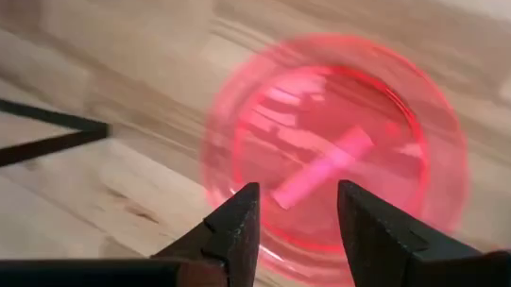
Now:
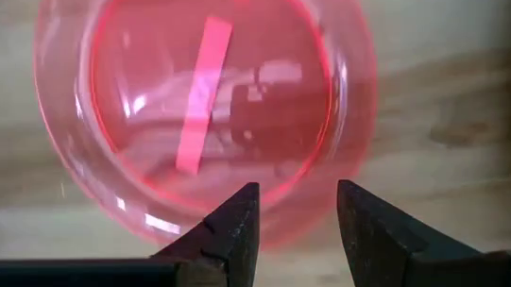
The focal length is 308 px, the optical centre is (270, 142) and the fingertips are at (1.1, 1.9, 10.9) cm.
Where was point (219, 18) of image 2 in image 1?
[364, 130]
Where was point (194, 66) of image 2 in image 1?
[334, 141]
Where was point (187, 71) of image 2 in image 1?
[326, 143]
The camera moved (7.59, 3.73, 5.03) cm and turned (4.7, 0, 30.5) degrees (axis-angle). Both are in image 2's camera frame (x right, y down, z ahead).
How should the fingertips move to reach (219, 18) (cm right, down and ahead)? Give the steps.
In image 1: (364, 130)
Lens distortion: small
Without the rotation = (364, 130) rotated by (-4.7, 0, -30.5) degrees = (351, 108)
Parallax in x = 351 - 219 = 132 px
Pixels from centre = 351 - 270 = 81 px
Depth = (focal length * move right - pixels from centre * move ahead) / parallax = (308 * 7.59 - 81 * 5.03) / 132 = (2337.72 - 407.43) / 132 = 1930.29 / 132 = 14.6 cm
Right of the camera = (x - centre x) * depth / focal length = (219 - 270) * 14.6 / 308 = -2.4 cm
Down from the camera = (y - centre y) * depth / focal length = (18 - 142) * 14.6 / 308 = -5.9 cm
Offset = (right, down, depth) - fingertips = (-2.4, -5.9, 14.6) - (1.1, 1.9, 10.9) = (-3.5, -7.8, 3.7) cm
If I closed now, would that point be between the fingertips? no
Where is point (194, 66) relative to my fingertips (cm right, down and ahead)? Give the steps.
In image 1: (334, 141)
Lens distortion: small
Without the rotation = (334, 141) rotated by (-4.7, 0, -30.5) degrees = (331, 133)
Parallax in x = 331 - 194 = 137 px
Pixels from centre = 331 - 270 = 61 px
Depth = (focal length * move right - pixels from centre * move ahead) / parallax = (308 * 7.59 - 61 * 5.03) / 137 = (2337.72 - 306.83) / 137 = 2030.89 / 137 = 14.8 cm
Right of the camera = (x - centre x) * depth / focal length = (194 - 270) * 14.8 / 308 = -3.7 cm
Down from the camera = (y - centre y) * depth / focal length = (66 - 142) * 14.8 / 308 = -3.7 cm
Offset = (right, down, depth) - fingertips = (-3.7, -3.7, 14.8) - (1.1, 1.9, 10.9) = (-4.8, -5.6, 3.9) cm
If I closed now, would that point be between the fingertips? no
